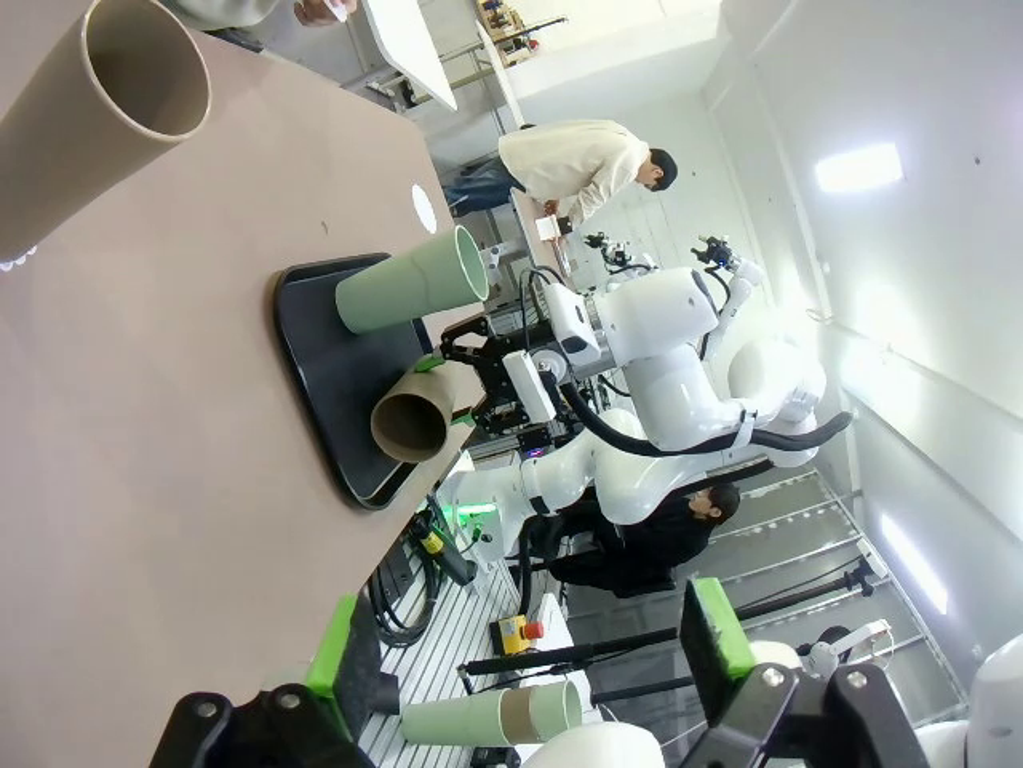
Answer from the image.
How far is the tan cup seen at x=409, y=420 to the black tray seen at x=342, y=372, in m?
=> ~0.108 metres
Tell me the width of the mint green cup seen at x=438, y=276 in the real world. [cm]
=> ~6.9 centimetres
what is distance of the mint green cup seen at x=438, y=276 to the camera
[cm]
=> ~58.4 centimetres
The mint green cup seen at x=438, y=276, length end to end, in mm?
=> ~173 millimetres
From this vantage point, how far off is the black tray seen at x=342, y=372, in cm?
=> ~60.8 centimetres
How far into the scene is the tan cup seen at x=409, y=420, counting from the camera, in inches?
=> ~26.6 inches
